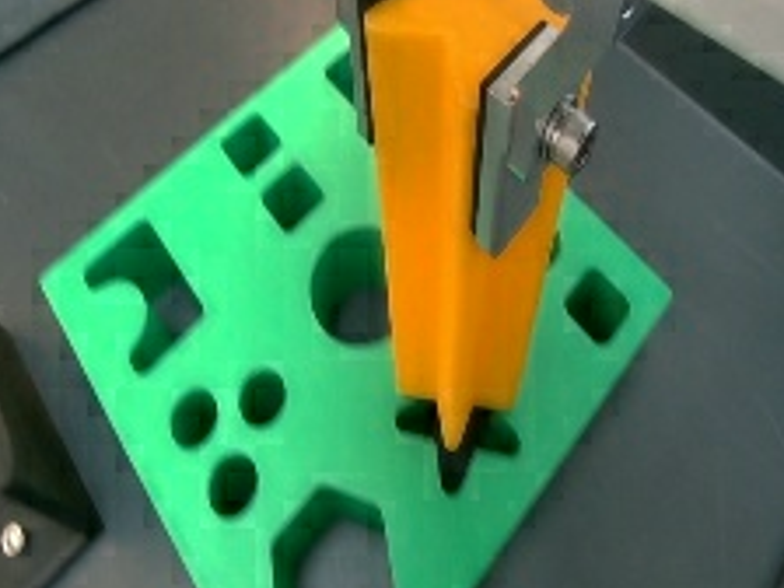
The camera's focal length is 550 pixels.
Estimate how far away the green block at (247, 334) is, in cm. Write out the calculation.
True span ≈ 24.4 cm
Opposite edges: (96, 228), (516, 524)
Span in pixels = sqrt((516 - 96)^2 + (524 - 228)^2) = 514 px
Distance from the camera = focal length * true span / span in pixels = 550 * 24.4 / 514 = 26.1 cm
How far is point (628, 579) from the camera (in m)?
0.27
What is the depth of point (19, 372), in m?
0.30
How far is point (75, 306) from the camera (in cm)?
27.5
